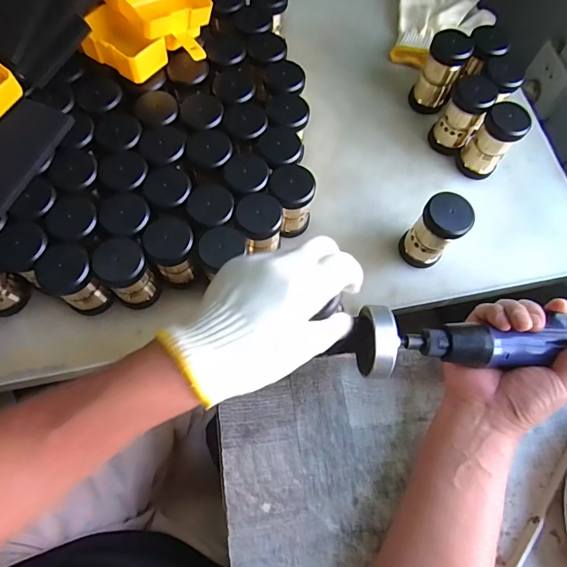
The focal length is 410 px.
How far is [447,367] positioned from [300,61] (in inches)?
16.46

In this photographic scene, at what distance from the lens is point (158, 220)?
0.38 metres

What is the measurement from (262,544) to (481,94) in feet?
1.61

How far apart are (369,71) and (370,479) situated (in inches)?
19.51

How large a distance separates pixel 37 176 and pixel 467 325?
414 mm

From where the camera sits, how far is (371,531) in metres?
0.36

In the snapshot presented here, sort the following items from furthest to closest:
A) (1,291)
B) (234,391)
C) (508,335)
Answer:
(1,291)
(508,335)
(234,391)

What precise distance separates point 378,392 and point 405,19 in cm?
51.0

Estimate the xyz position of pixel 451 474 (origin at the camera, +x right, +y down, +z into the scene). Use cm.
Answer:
(13.3, 15.2, 32.4)

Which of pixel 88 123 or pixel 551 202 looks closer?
pixel 88 123

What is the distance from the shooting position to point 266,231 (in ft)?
1.23

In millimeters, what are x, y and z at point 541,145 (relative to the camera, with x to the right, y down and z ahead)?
(326, -174, 515)

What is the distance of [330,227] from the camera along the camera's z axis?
0.46 meters

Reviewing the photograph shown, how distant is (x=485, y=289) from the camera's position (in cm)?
44.9

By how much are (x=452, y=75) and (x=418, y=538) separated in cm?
48.2

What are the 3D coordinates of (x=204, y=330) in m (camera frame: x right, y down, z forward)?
(-0.055, 0.032, 0.281)

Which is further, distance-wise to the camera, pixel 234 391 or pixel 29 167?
pixel 29 167

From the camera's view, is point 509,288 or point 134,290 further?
point 509,288

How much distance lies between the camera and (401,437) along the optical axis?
38.4cm

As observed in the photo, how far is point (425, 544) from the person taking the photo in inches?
12.22

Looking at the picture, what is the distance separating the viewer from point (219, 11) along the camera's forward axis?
488 mm

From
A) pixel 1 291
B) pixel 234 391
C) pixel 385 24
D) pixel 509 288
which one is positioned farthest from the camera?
pixel 385 24

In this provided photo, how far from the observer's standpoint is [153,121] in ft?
1.35
